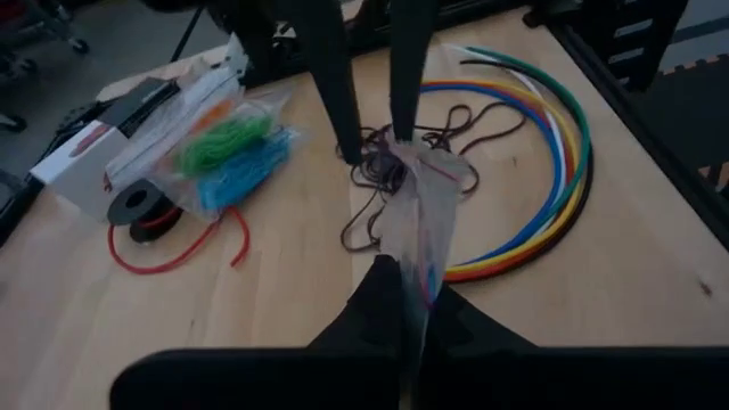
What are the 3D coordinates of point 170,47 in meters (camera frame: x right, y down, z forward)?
(-1.553, -1.269, 2.883)

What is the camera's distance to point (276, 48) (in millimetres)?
521

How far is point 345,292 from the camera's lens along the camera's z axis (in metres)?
0.29

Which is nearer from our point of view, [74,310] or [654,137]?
[654,137]

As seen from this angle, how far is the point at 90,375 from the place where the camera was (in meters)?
0.31

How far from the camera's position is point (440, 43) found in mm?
473

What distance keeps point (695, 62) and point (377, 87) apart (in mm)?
1489

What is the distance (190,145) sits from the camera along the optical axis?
1.250 ft

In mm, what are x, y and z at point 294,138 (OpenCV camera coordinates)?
(-85, -81, 431)

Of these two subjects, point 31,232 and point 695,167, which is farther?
point 31,232

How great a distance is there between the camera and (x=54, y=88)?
119.70 inches

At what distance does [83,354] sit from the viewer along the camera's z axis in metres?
0.33

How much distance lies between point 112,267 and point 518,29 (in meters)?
0.54

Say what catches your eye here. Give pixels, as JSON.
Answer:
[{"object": "red wire spool", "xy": [144, 211]}]

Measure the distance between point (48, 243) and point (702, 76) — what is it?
69.94 inches

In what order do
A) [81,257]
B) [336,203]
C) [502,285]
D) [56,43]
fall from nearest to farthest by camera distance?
1. [502,285]
2. [336,203]
3. [81,257]
4. [56,43]

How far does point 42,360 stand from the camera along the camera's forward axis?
1.102ft

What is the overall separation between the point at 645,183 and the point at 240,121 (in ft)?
1.21
